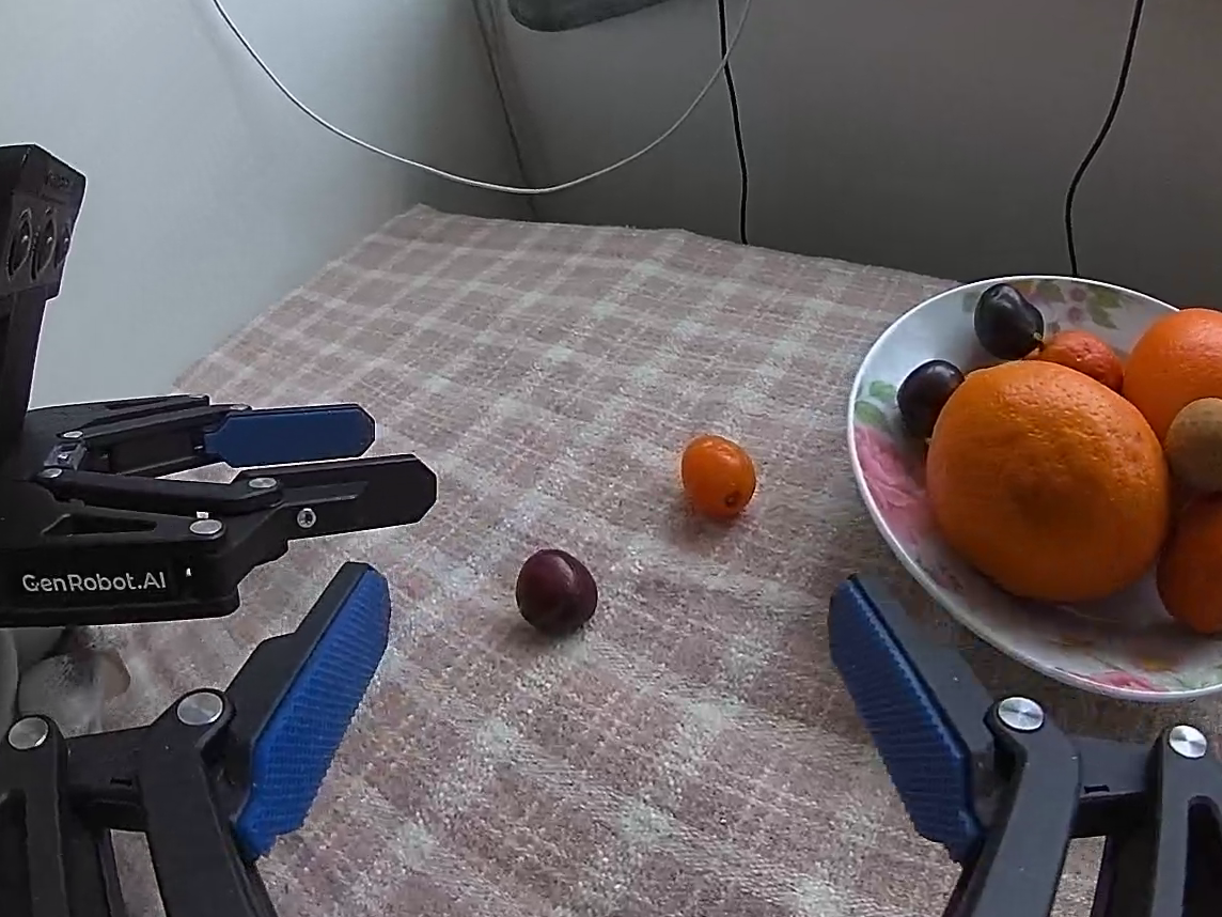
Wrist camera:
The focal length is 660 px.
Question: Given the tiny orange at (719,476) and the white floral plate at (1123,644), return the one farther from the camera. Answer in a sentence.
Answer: That would be the tiny orange.

